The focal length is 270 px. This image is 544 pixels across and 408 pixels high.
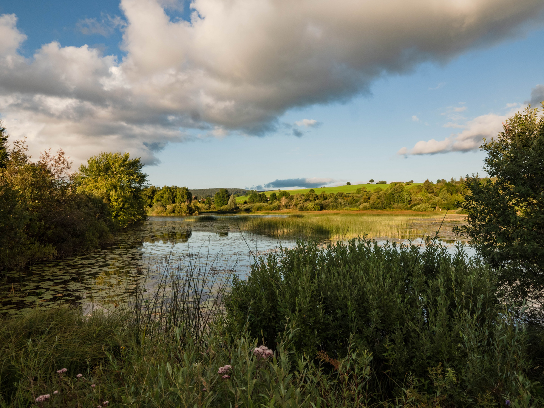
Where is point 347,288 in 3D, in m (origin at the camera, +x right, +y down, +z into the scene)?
(0.87, 0.98, 3.16)

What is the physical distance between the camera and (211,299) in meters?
6.92

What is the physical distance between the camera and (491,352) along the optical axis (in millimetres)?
2621

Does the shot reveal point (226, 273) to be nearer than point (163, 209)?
Yes

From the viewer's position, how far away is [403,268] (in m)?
4.07

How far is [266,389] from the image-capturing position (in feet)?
4.99

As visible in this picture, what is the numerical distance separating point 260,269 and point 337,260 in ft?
3.96

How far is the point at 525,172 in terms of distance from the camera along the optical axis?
502 cm

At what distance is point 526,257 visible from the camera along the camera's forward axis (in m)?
4.79

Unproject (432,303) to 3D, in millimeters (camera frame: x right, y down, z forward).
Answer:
(1806, 1117, 3086)

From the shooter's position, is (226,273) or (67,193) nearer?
(226,273)

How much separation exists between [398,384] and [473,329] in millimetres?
981

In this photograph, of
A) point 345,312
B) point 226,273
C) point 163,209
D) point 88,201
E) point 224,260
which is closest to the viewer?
point 345,312

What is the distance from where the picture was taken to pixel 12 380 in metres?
3.01

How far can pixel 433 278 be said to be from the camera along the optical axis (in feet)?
11.8

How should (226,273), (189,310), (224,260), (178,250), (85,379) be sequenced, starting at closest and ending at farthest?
(85,379), (189,310), (226,273), (224,260), (178,250)

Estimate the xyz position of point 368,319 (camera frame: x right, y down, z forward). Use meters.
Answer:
(1.13, 1.36, 3.22)

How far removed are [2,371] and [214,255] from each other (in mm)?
9931

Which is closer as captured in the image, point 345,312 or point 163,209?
point 345,312

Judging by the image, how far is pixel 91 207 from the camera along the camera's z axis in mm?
18453

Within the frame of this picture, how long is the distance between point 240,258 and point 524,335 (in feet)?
35.0

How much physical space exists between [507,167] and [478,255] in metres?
1.81

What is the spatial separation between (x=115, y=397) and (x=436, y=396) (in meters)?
2.56
